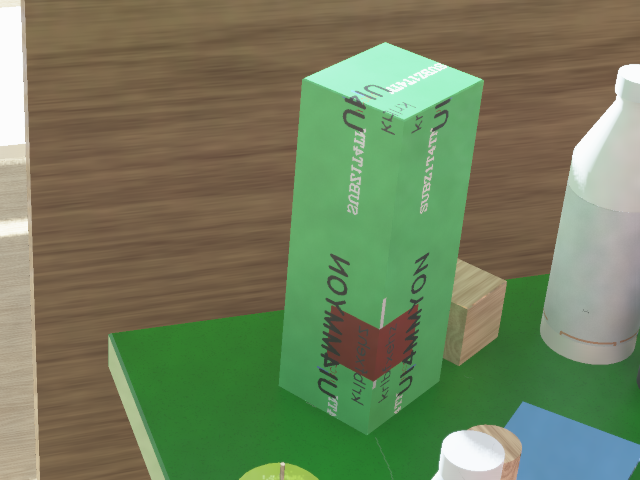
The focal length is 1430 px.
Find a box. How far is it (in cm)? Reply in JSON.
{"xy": [375, 231], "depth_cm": 81.5}
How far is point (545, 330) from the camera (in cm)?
98.4
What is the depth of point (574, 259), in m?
0.939
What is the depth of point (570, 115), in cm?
130.8
